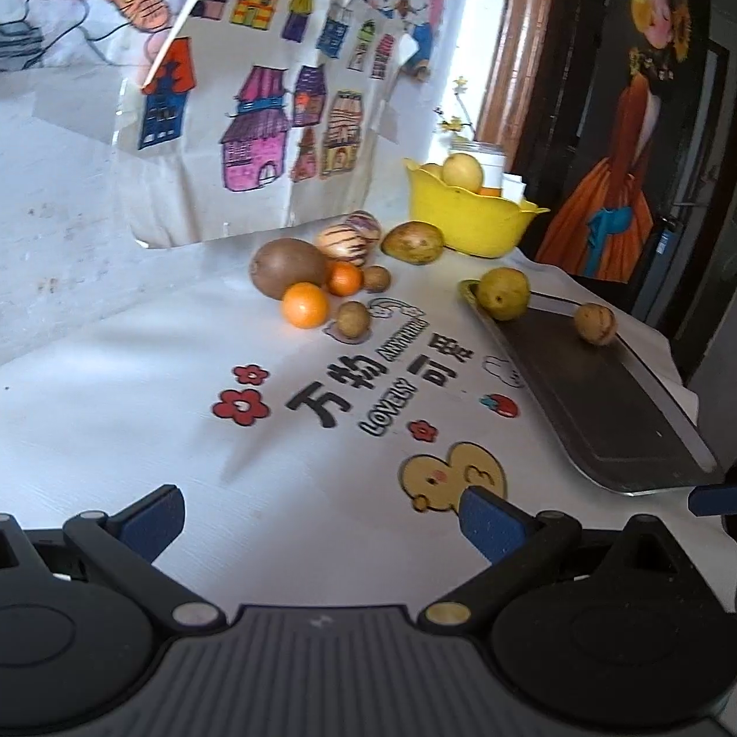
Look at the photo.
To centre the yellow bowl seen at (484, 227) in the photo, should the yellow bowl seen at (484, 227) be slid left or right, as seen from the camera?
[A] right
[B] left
[B] left
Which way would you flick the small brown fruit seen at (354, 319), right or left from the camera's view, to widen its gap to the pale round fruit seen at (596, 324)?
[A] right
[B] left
[B] left
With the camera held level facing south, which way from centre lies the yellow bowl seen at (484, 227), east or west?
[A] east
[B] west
[B] west
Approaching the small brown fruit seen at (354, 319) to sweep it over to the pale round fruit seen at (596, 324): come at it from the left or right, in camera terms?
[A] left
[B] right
[A] left
